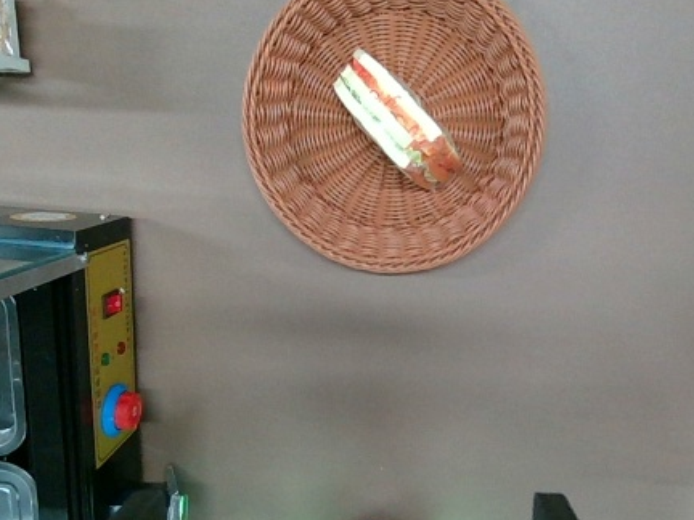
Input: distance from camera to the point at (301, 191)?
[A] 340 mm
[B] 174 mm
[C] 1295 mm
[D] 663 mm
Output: D
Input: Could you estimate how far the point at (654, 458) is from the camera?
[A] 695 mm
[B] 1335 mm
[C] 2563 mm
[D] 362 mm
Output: A
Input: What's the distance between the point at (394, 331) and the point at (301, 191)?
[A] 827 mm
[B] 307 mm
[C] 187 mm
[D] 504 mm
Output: C
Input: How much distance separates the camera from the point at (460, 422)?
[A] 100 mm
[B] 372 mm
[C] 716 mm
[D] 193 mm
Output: C
